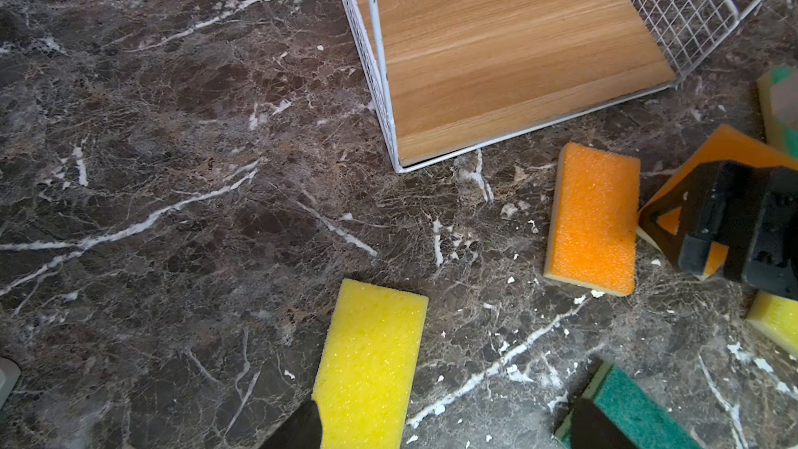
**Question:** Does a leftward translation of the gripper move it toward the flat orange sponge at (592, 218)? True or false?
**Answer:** False

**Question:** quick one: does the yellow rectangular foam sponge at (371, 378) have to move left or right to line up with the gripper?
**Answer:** right

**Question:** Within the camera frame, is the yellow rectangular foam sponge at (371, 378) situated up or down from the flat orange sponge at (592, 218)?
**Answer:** down

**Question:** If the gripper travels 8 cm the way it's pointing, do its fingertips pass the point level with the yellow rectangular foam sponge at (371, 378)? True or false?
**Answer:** False

